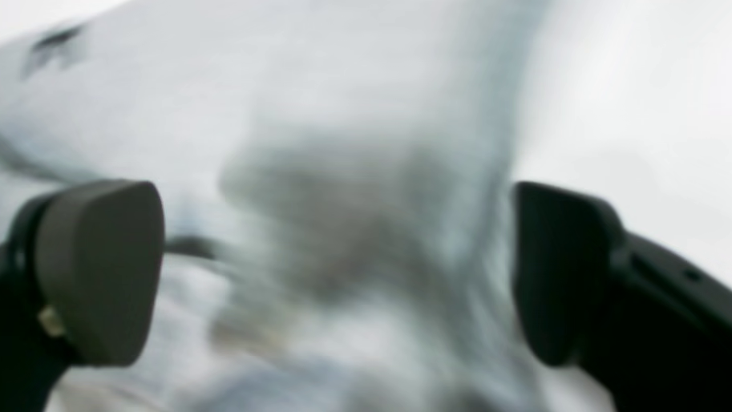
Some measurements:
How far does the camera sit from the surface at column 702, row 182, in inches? 4.3 in
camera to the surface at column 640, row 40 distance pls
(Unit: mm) 112 mm
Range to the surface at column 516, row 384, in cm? 13.6 cm
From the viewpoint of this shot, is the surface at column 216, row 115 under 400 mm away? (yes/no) Yes
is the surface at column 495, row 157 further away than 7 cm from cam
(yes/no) Yes
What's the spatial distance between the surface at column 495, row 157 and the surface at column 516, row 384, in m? 0.070 m
